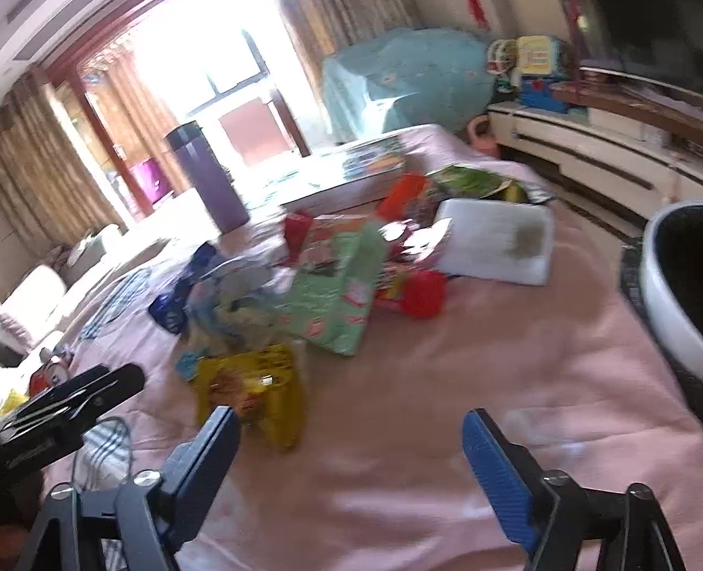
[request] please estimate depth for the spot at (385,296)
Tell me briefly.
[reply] 8.3 inches, roughly.
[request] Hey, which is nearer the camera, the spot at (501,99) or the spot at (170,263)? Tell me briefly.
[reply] The spot at (170,263), I think.
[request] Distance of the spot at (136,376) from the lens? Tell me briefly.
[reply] About 6.3 inches.
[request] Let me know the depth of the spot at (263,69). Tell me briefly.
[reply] It's roughly 77.1 inches from the lens.
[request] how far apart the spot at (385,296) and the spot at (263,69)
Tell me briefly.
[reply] 96.3 inches
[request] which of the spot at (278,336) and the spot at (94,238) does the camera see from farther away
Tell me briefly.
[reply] The spot at (94,238) is the farther one.
